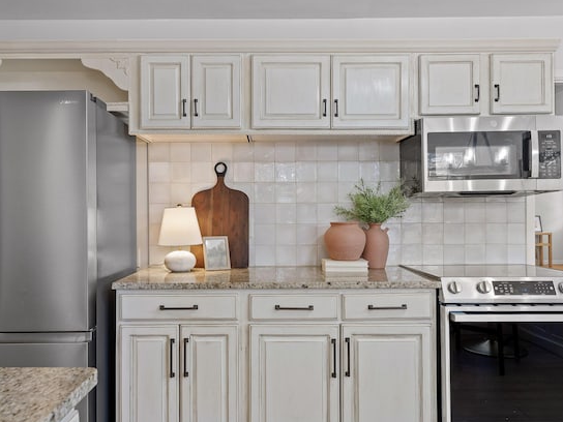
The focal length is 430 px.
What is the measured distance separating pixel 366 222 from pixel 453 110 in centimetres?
80

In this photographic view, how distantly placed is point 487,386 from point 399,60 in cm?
173

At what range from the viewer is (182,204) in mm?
2735

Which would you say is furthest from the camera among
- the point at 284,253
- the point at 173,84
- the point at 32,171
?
the point at 284,253

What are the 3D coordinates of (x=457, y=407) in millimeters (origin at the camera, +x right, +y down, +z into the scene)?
(844, 940, 2098)

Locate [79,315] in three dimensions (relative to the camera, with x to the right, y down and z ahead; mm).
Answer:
(-928, 482, 1930)

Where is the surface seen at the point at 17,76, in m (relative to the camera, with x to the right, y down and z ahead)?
(-1.68, -0.86, 2.64)

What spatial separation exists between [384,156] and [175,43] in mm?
1444

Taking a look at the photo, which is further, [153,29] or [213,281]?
[153,29]

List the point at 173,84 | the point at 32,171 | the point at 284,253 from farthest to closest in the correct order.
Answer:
the point at 284,253
the point at 173,84
the point at 32,171

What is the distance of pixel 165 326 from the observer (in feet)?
6.86

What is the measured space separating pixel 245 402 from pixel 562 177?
2.05 metres

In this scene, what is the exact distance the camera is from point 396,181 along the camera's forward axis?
9.15ft

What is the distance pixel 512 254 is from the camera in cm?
282

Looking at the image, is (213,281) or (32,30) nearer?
(213,281)

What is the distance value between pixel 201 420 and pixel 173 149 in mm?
1590

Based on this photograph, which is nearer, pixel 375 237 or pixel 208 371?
pixel 208 371

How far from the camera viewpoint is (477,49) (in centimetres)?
242

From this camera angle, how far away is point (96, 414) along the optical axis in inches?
79.3

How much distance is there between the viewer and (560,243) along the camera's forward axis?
3.00m

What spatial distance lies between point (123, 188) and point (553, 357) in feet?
7.77

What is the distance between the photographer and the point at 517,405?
209 cm

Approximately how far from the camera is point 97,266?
6.63 feet
